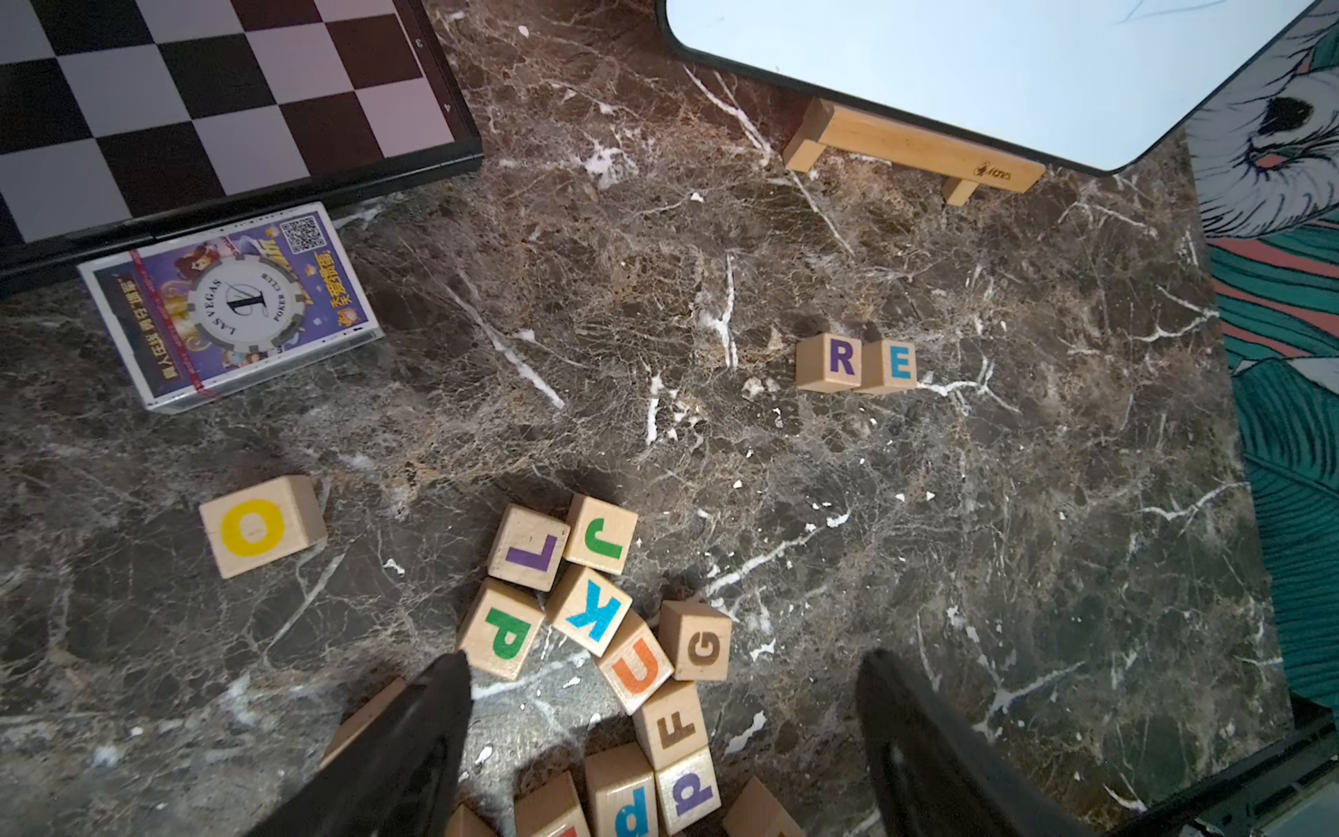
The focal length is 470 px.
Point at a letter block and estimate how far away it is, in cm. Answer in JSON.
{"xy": [267, 521], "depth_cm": 18.6}
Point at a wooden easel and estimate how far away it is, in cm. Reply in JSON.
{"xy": [834, 126], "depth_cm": 28.5}
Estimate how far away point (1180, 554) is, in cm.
44.4
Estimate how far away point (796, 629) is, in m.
0.296
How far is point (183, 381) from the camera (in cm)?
19.2
